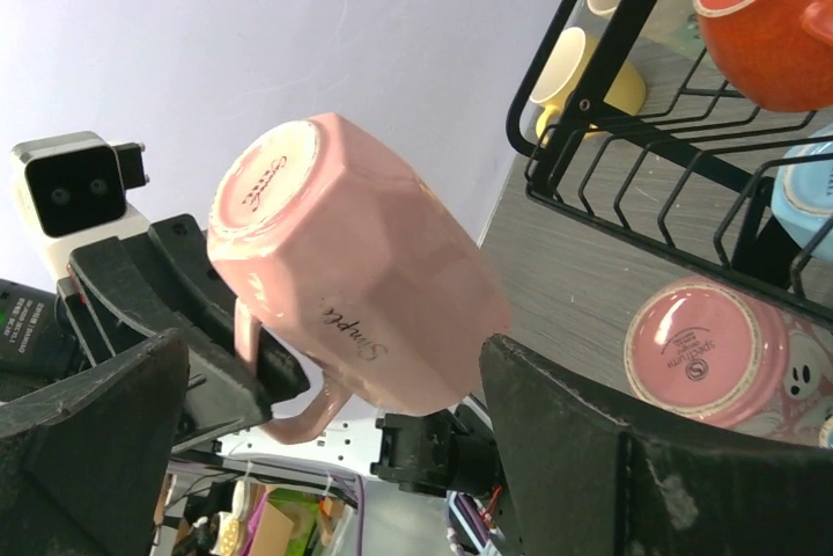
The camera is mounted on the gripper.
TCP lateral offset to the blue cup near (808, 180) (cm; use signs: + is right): +23.3
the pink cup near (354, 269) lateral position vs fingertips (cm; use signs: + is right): +0.7
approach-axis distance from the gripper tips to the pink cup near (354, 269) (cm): 2.0
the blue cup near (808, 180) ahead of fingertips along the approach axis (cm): 11.3
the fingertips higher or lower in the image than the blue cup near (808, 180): lower
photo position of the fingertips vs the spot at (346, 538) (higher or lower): higher
